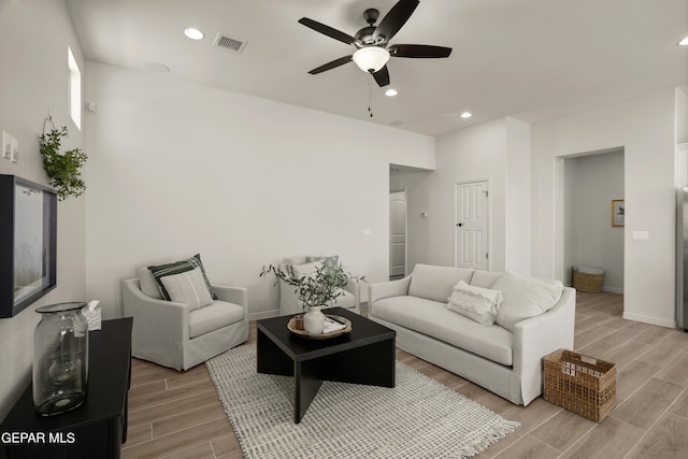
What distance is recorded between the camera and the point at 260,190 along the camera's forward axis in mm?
4449

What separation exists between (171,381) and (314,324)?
134 centimetres

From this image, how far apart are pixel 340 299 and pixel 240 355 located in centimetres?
125

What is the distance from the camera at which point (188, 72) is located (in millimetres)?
3713

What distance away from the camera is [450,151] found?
6027 mm

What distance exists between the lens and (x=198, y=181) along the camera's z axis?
13.3 feet

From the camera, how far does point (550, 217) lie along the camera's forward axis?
5.41 m

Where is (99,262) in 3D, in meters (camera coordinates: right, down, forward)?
(-2.54, 0.35, 3.49)

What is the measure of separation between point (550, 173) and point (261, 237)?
458 centimetres

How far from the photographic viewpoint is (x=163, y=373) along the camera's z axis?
2824 millimetres

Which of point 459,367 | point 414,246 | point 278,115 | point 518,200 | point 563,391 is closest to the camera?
point 563,391

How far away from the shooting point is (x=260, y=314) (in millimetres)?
4438

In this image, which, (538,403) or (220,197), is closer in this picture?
(538,403)

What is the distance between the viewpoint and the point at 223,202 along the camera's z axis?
4191 mm

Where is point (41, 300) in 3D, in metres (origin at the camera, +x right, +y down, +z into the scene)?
(-1.74, 0.41, 1.93)

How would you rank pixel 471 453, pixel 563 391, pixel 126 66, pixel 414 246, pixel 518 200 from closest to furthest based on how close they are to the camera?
1. pixel 471 453
2. pixel 563 391
3. pixel 126 66
4. pixel 518 200
5. pixel 414 246

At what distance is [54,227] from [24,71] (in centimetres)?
83

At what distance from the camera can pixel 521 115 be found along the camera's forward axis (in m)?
5.14

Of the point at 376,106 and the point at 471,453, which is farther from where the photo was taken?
the point at 376,106

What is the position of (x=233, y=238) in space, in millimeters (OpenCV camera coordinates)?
(-1395, 109, 4250)

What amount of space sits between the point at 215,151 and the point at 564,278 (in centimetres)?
628

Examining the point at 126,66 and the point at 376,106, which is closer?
the point at 126,66

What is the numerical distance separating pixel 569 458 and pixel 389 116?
454cm
